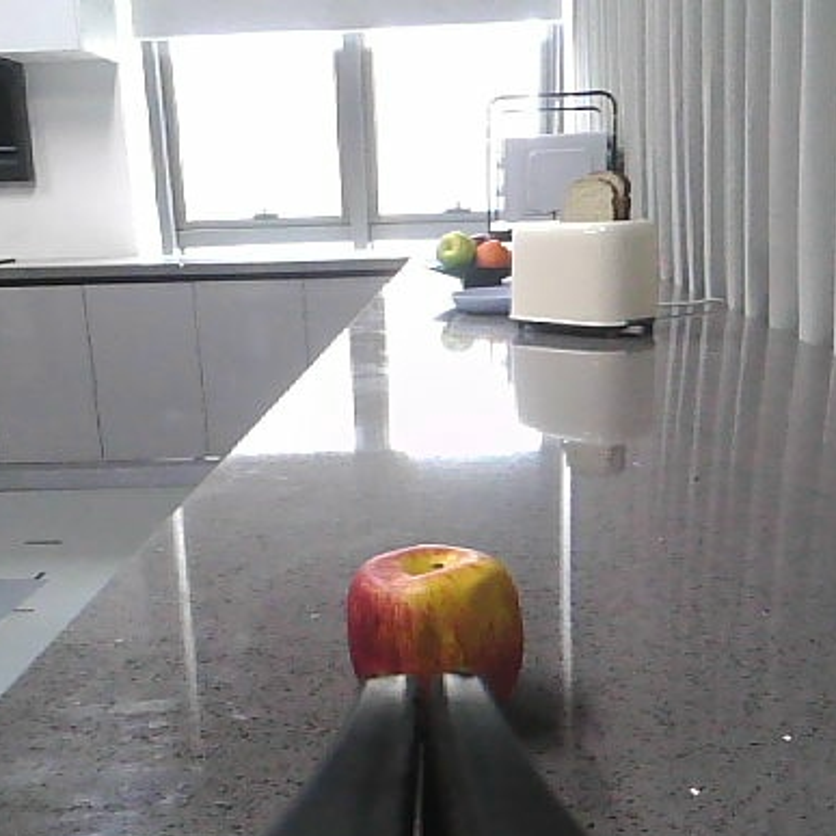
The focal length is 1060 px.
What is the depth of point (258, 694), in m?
0.474
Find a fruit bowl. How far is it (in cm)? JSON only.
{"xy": [472, 258], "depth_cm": 241.1}
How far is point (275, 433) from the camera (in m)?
1.054
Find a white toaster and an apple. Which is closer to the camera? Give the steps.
White toaster: at (586, 271), depth: about 159.5 cm
Apple: at (437, 614), depth: about 41.4 cm
Depths: 41.4 < 159.5
Answer: apple
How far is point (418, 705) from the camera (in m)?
0.117
